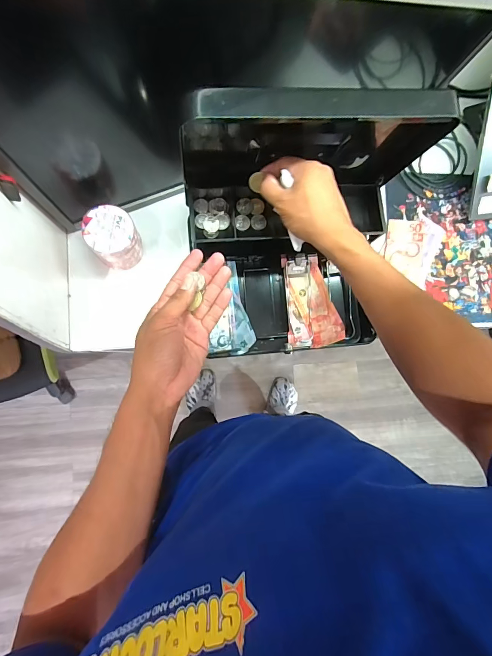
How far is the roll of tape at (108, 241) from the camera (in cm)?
53.0
